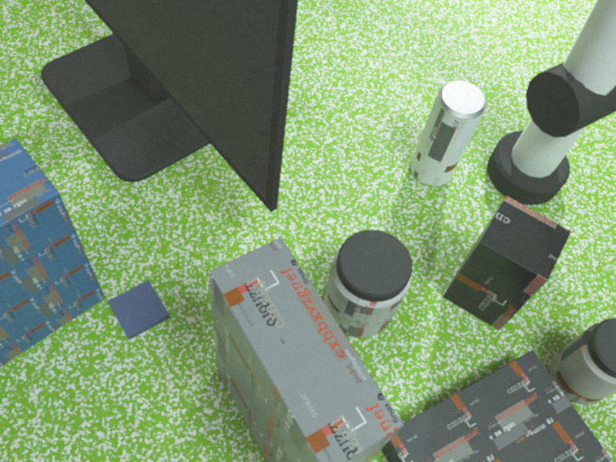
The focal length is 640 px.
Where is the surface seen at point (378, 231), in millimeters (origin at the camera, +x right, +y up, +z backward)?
(69, 0, -621)

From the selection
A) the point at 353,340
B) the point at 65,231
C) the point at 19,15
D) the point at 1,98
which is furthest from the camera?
the point at 19,15

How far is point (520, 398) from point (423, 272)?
0.565 ft

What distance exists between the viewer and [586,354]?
60.4 centimetres

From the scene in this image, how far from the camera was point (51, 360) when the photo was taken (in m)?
0.63

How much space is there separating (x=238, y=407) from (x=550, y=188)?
0.44 m

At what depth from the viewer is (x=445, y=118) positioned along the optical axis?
2.230 feet

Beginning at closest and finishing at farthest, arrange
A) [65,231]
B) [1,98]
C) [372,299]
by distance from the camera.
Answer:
[65,231], [372,299], [1,98]

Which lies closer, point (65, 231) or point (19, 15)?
point (65, 231)

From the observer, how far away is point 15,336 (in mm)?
601

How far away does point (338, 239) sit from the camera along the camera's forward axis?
2.403 ft

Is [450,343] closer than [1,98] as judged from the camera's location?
Yes

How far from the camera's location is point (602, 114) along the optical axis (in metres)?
0.66

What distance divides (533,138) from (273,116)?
0.35 metres

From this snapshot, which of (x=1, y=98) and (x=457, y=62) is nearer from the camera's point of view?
(x=1, y=98)

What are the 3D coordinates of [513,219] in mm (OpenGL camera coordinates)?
(198, 12, -615)

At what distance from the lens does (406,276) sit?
59.9cm

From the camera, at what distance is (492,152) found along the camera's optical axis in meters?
0.80

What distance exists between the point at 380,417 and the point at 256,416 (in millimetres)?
162

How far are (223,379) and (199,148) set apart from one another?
11.34 inches

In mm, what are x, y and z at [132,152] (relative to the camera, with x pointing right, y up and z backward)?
(-208, 92, -753)

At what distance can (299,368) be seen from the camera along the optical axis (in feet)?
1.39

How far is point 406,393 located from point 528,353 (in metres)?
0.13
